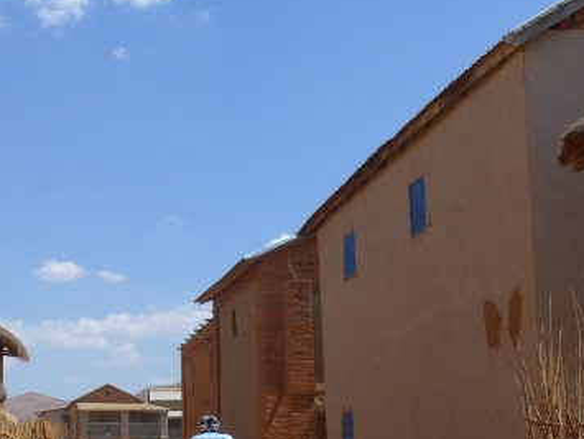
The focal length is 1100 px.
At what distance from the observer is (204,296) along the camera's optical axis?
3089 cm

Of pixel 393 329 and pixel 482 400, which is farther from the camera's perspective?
pixel 393 329

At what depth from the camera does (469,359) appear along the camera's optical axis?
12.3m

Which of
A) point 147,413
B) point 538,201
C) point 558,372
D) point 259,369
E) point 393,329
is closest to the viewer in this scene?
point 558,372

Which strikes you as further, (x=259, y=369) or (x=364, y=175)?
(x=259, y=369)

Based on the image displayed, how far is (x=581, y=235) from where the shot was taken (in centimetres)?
1084

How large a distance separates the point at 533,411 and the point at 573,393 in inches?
19.3

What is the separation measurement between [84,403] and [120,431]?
3022 millimetres

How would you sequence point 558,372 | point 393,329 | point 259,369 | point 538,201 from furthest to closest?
1. point 259,369
2. point 393,329
3. point 538,201
4. point 558,372

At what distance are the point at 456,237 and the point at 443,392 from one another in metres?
1.85

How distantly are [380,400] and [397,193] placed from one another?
2980 millimetres

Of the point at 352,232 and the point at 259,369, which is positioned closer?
the point at 352,232

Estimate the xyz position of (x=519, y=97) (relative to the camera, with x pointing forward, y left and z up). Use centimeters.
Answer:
(1125, -224, 120)

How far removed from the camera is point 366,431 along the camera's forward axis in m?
16.4

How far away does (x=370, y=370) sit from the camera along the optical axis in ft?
53.3

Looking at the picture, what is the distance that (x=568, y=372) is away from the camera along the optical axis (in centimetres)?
987

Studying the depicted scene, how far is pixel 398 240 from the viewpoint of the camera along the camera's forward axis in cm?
1502

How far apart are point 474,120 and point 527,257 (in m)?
2.09

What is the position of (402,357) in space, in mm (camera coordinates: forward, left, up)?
(14755, -1468, -1852)

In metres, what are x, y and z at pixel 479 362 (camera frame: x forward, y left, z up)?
(11.96, -2.01, -1.55)

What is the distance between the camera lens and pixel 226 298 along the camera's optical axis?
2913 centimetres

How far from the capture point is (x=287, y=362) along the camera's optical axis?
24.2m

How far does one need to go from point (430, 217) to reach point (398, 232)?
53.9 inches
